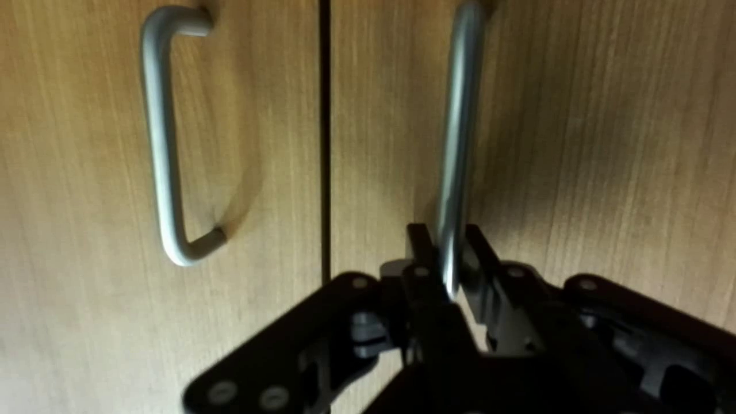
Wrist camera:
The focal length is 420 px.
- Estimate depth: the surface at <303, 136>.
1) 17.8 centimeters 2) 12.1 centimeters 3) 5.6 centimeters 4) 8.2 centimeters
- 1
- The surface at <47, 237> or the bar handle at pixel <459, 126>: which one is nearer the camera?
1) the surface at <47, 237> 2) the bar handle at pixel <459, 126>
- 2
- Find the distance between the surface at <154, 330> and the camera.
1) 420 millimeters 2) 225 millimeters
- 2
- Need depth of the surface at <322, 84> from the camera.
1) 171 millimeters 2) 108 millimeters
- 1
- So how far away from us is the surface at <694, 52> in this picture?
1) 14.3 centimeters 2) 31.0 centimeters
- 1
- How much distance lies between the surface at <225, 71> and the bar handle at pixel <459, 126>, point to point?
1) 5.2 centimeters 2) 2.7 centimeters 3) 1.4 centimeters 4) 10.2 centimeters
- 4
